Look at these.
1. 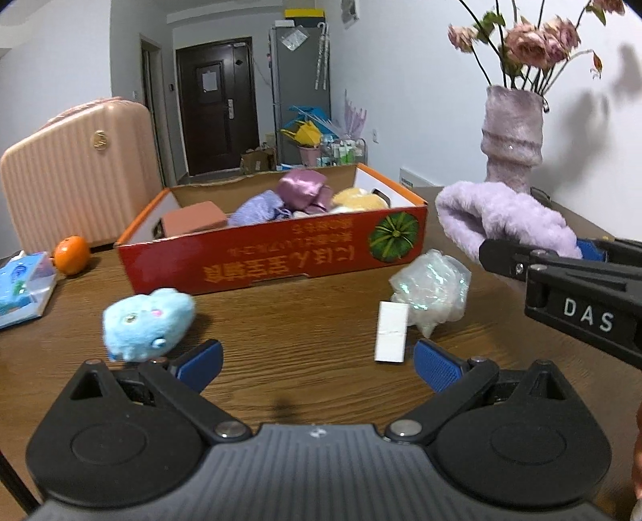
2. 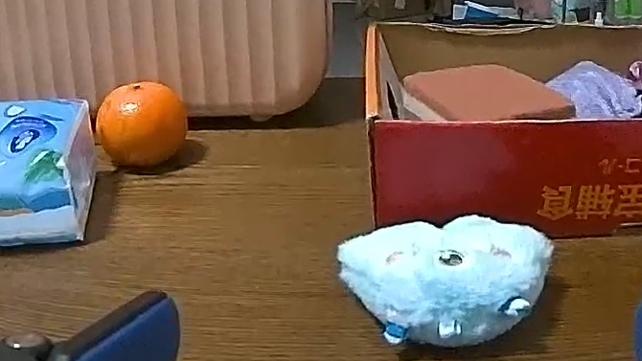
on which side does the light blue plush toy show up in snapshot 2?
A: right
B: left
A: right
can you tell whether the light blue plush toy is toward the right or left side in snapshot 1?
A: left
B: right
A: left
